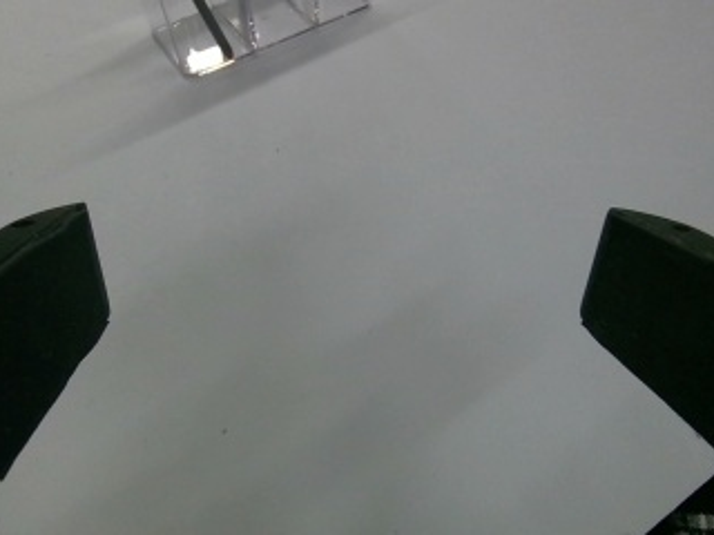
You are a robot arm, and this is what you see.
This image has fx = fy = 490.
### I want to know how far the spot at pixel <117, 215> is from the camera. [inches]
8.3in

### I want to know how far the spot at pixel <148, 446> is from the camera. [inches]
6.3in

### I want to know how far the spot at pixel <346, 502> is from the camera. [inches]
6.1in

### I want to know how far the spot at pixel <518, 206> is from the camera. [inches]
8.7in

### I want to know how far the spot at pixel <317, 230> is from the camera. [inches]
8.3in

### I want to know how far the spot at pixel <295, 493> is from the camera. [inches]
6.1in

